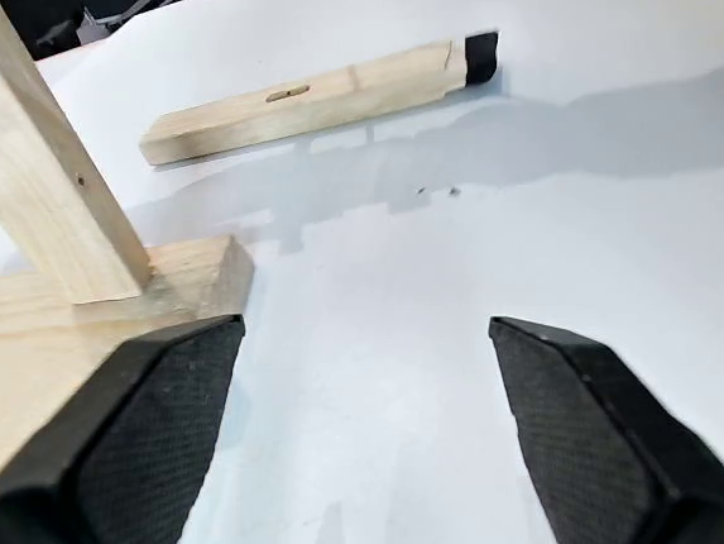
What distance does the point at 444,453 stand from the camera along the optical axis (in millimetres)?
127

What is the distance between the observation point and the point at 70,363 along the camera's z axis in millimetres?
156

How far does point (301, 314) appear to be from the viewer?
0.586 ft

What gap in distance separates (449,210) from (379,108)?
11.4 centimetres

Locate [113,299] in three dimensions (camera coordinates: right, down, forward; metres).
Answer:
(-0.115, 0.013, 0.177)

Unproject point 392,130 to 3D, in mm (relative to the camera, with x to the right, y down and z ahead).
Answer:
(20, -94, 266)

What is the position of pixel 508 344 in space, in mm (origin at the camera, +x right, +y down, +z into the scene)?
(35, 17, 90)

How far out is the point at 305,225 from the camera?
22.1 cm

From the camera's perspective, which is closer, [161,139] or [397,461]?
[397,461]

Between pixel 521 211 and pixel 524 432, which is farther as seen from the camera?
pixel 521 211

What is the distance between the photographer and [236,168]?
10.92 inches

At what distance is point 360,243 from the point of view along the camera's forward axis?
0.203 meters

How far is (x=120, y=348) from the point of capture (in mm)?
68

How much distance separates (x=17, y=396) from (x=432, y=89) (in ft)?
0.923

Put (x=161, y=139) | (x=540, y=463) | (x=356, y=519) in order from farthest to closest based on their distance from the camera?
(x=161, y=139)
(x=356, y=519)
(x=540, y=463)

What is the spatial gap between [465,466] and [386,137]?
20.9 centimetres

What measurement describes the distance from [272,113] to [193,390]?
0.808ft

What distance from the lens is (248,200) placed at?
0.250m

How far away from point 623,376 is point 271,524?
4.53 inches

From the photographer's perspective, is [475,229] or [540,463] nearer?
[540,463]

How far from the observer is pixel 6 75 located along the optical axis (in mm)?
131

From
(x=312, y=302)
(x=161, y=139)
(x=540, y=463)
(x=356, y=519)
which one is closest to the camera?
(x=540, y=463)

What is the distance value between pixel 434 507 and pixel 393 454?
0.021m
